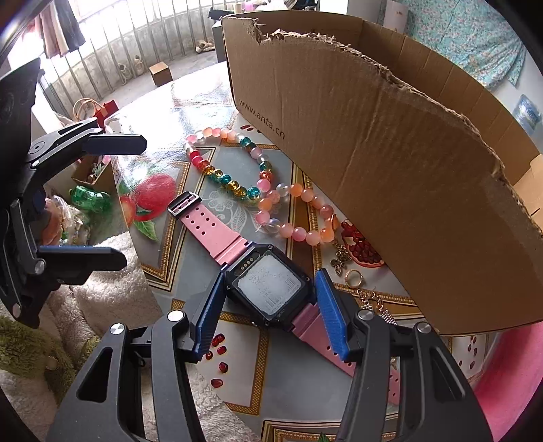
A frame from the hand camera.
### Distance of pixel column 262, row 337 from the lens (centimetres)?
Approx. 12.5 cm.

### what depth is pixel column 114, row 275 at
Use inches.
Approx. 5.8 in.

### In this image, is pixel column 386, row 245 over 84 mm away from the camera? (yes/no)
Yes.

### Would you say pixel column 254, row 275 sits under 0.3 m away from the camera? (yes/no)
Yes.

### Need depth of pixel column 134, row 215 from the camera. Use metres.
Approx. 0.168 m.

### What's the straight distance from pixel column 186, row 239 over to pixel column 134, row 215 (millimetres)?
Approx. 66 mm.

